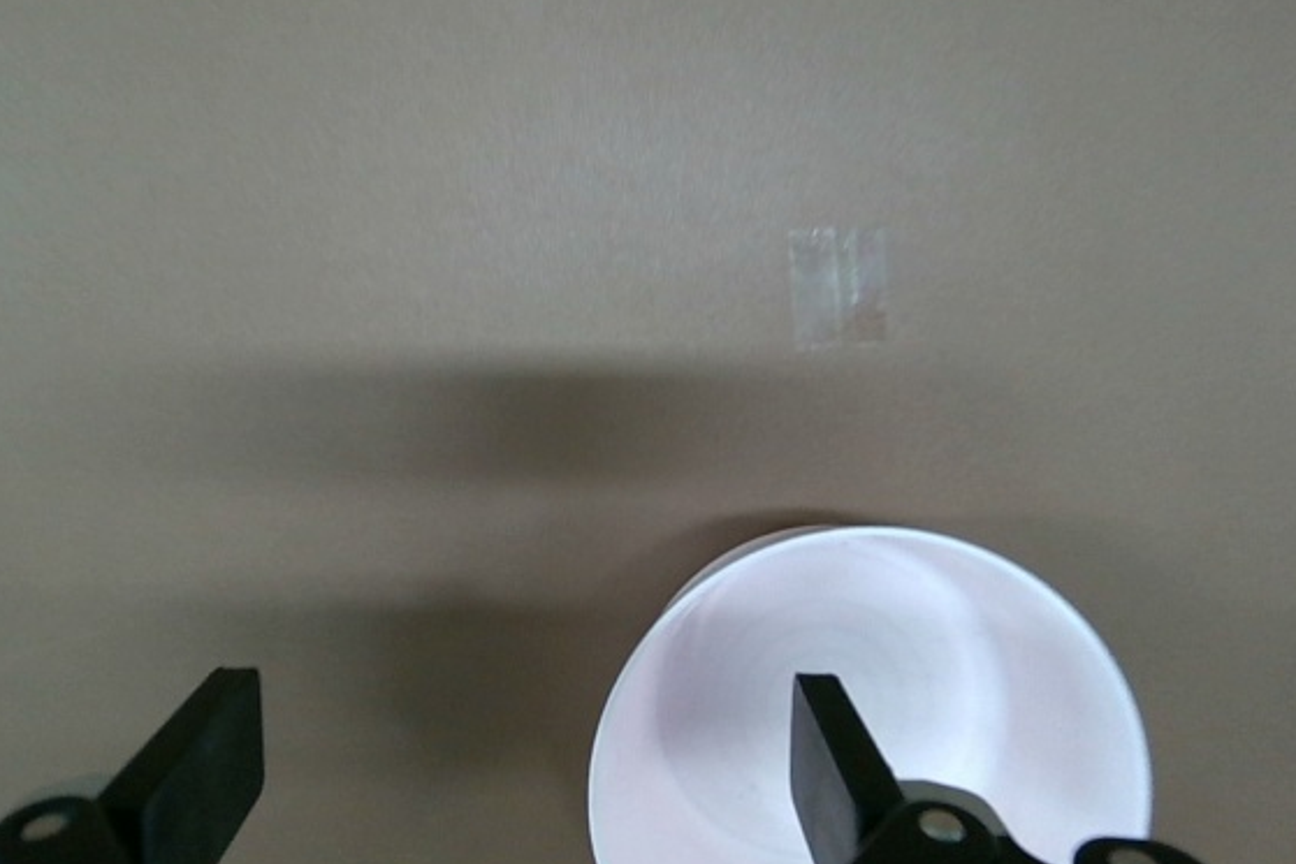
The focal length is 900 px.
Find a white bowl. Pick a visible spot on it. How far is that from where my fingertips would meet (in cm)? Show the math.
Where the fingertips would meet: pixel (530, 689), depth ~ 16.4 cm
White bowl: pixel (979, 677), depth ~ 22.8 cm
Forward = object depth - fingertip depth = 22.8 - 16.4 = 6.4 cm
Right of the fingertips ~ 11.1 cm
Down from the fingertips ~ 2.1 cm
Straight-line distance = sqrt(forward**2 + right**2 + down**2) = sqrt(6.4**2 + 11.1**2 + 2.1**2) = 13.0 cm
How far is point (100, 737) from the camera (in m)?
0.239
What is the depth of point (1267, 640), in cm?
23.0
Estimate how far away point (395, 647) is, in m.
0.235
